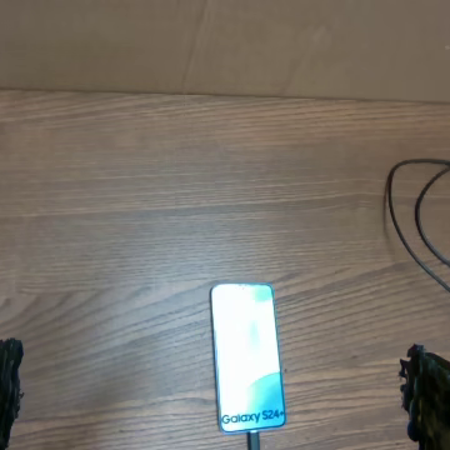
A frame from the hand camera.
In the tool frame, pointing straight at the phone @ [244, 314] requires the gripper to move down.
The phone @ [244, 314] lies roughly 38cm from the fingertips.
